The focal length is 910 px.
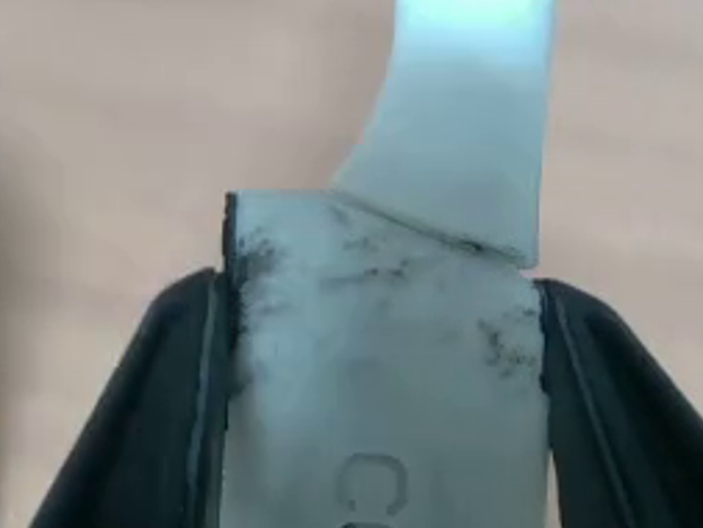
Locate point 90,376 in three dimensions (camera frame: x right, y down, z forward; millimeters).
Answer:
(-119, 51, 404)

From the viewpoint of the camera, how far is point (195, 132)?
48.4 centimetres

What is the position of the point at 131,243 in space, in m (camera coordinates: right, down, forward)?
(-0.108, -0.010, 0.440)

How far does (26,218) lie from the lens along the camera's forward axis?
45.1 cm

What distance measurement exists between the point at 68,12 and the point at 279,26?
0.423 ft

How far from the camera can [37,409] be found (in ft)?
1.31

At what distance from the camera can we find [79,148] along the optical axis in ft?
1.57

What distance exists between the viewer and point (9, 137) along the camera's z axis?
0.48 metres

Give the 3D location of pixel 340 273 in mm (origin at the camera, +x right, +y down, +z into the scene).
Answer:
(-2, 2, 134)

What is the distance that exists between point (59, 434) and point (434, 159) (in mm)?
305

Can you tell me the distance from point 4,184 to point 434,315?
1.269 feet

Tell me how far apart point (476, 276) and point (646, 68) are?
0.41 m

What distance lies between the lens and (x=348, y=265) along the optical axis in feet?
0.44

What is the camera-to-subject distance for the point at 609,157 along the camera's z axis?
1.534ft

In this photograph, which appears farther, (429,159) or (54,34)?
(54,34)

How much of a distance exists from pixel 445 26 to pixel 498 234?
0.111 ft

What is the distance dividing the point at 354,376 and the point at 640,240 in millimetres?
342

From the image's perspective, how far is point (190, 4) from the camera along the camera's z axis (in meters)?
0.54

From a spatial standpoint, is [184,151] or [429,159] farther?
[184,151]

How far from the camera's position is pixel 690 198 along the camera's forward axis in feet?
1.48
